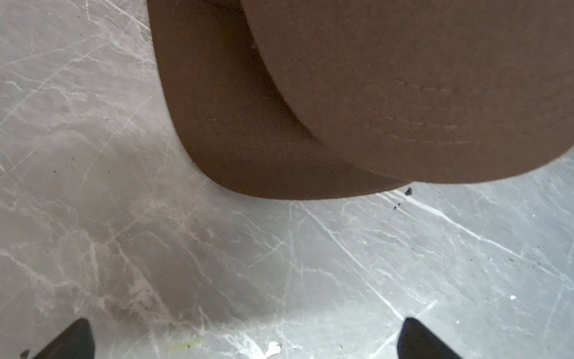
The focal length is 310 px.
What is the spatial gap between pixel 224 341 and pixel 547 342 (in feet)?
0.580

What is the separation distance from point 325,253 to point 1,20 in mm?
211

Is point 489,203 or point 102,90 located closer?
point 102,90

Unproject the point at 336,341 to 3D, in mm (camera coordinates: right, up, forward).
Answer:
(23, -77, 169)

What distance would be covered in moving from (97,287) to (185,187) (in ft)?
0.199

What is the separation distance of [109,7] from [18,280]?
0.141 meters

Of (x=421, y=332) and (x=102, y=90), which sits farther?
(x=102, y=90)

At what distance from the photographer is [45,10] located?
6.01 inches

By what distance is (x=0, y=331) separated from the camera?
0.434 ft

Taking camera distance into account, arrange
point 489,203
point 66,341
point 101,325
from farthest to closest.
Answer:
point 489,203, point 101,325, point 66,341

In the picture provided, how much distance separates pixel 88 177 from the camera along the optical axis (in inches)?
5.86

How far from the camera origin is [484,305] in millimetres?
190

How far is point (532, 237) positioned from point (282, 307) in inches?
5.98

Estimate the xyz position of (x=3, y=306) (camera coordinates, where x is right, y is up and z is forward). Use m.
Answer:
(-0.132, -0.055, 0.134)

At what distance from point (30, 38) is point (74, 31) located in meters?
0.023

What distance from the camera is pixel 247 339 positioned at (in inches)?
6.24

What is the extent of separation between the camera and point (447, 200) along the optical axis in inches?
7.63

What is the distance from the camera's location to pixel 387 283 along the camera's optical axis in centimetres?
17.9

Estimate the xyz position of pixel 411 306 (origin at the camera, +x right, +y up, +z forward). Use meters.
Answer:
(0.064, -0.062, 0.181)

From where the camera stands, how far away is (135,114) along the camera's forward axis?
15.8cm

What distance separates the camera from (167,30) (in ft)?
0.528

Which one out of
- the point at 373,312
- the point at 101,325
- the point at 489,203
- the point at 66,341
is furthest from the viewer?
the point at 489,203

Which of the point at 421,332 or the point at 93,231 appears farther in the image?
the point at 93,231
